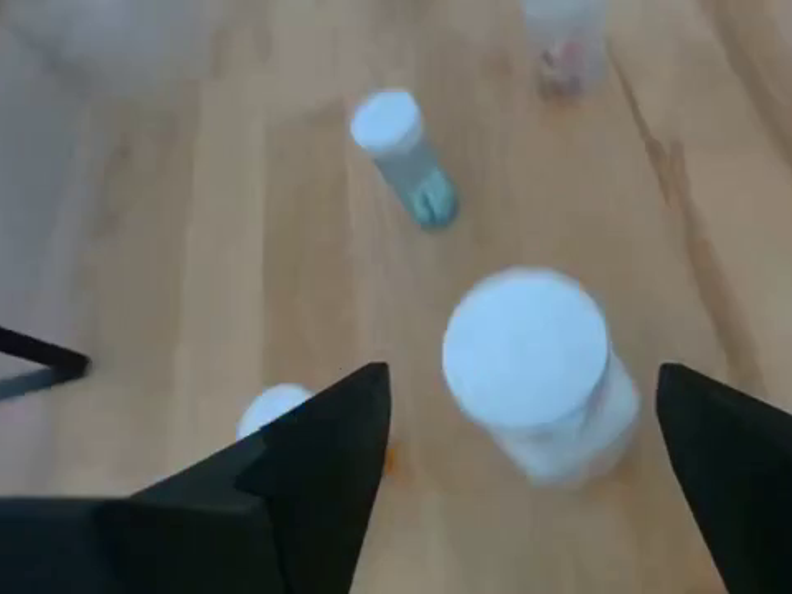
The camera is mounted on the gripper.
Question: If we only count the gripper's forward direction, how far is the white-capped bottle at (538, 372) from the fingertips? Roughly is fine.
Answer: 0.01 m

